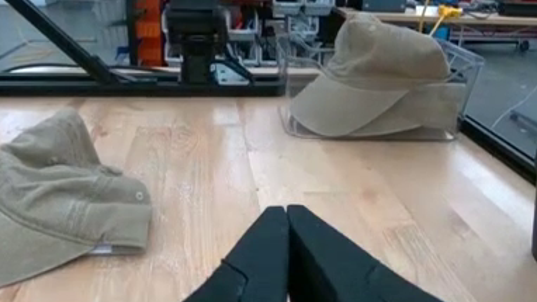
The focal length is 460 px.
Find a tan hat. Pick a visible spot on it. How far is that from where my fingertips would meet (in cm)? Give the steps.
Where the fingertips would meet: at (284, 224), depth ≈ 10.9 cm
Tan hat: at (378, 94), depth ≈ 56.6 cm
Ahead = object depth - fingertip depth = 56.6 - 10.9 = 45.7 cm
Right of the fingertips ≈ 16.2 cm
Down from the fingertips ≈ -8.3 cm
Total distance = sqrt(ahead^2 + right^2 + down^2) = sqrt(45.7^2 + 16.2^2 + (-8.3)^2) = 49.2 cm
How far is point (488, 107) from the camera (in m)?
2.960
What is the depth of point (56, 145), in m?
0.425
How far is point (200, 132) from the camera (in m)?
0.601
